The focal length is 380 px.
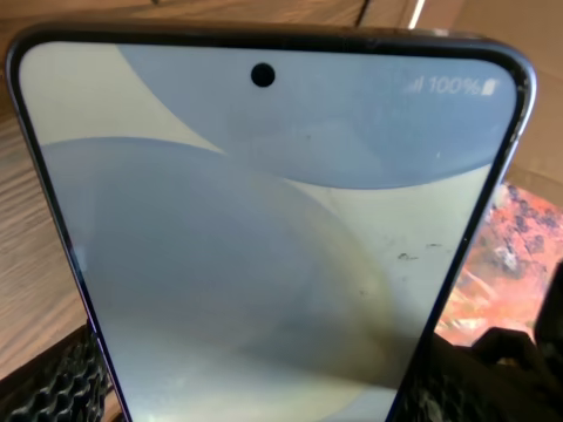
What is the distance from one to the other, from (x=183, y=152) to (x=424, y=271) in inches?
1.93

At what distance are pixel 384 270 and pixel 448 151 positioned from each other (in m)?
0.025

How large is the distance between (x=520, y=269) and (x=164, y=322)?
0.975 metres

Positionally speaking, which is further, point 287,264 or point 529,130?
point 529,130

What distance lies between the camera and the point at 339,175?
63 millimetres

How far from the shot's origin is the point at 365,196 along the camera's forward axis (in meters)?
0.065

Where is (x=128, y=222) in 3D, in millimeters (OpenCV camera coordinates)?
(-28, 2, 68)

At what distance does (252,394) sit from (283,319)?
1.10 inches

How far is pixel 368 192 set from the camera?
0.065 m

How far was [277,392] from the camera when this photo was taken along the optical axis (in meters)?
0.093

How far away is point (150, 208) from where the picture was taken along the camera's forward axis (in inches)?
2.61

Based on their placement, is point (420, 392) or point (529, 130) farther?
point (529, 130)

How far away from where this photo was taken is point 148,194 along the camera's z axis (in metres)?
0.065

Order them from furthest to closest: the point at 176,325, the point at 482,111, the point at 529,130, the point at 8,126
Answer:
the point at 529,130
the point at 8,126
the point at 176,325
the point at 482,111

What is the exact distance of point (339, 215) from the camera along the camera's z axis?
67 millimetres

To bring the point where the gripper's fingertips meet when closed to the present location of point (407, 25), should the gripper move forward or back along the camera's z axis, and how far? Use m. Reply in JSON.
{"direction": "forward", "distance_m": 0.323}

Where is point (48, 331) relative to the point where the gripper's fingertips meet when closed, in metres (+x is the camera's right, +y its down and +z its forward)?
(-0.111, 0.026, 0.088)

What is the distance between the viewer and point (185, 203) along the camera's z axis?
66 millimetres

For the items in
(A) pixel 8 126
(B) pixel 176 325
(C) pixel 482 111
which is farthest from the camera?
(A) pixel 8 126

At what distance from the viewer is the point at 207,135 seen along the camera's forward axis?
6.0 centimetres

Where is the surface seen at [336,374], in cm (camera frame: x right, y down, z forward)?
(1.3, 3.8, 8.9)

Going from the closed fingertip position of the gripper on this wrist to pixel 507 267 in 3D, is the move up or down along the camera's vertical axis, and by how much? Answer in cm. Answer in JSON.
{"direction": "down", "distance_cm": 9.6}

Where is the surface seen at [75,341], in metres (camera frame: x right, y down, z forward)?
(-0.043, 0.027, 0.077)

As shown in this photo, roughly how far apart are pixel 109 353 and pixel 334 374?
0.172ft

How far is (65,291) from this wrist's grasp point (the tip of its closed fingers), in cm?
13.0

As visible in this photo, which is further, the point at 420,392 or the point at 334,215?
the point at 420,392
